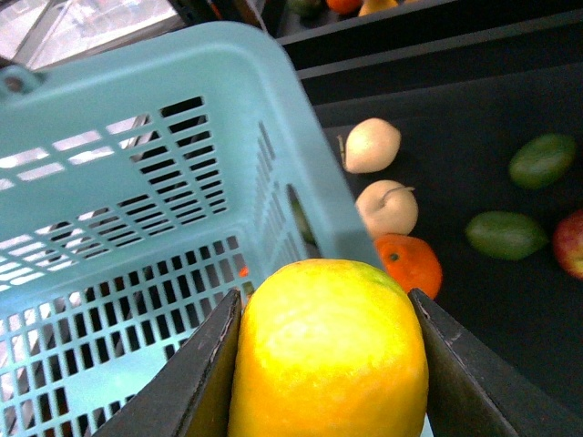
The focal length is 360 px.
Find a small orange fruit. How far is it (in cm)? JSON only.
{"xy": [408, 264], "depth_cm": 40.5}
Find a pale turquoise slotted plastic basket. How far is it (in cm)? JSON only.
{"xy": [137, 182], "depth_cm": 24.9}
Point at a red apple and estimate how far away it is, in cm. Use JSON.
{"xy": [569, 241], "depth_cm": 37.1}
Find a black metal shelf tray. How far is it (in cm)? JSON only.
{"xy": [510, 109], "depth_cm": 53.0}
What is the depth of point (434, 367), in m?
0.081
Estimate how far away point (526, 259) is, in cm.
43.0
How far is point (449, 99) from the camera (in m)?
0.586
